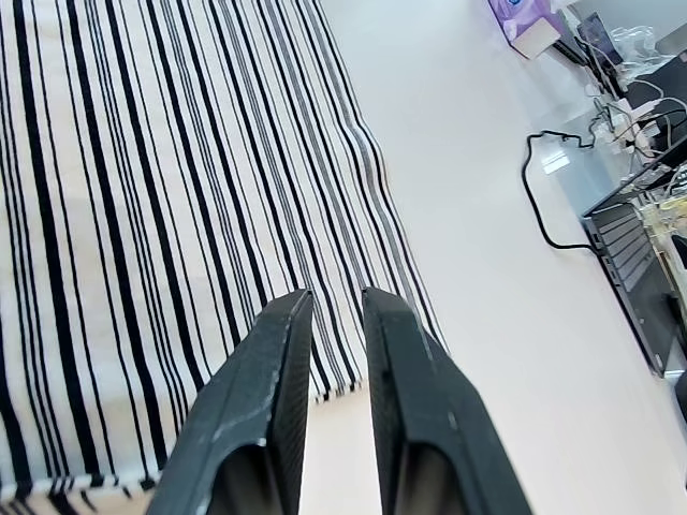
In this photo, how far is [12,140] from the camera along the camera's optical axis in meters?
0.120

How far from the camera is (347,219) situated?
0.675ft

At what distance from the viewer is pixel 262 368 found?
63 millimetres

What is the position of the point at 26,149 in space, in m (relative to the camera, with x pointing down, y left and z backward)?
(-0.048, 0.118, -0.119)

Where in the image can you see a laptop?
(632, 268)

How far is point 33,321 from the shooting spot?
10.9 cm

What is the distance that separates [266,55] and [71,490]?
0.239m

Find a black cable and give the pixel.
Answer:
[534,203]

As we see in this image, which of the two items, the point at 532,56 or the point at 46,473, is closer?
the point at 46,473

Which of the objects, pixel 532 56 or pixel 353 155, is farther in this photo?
pixel 532 56

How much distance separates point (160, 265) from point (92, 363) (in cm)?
4.3

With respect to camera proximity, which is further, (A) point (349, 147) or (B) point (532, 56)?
(B) point (532, 56)

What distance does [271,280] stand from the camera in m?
0.164

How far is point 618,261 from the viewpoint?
53.5 cm

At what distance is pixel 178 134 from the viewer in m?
0.159

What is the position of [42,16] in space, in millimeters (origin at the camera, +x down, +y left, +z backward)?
(-114, 131, -137)

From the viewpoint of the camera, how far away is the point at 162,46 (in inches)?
6.61

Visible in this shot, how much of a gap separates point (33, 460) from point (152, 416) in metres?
0.034

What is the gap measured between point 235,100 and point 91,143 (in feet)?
0.260
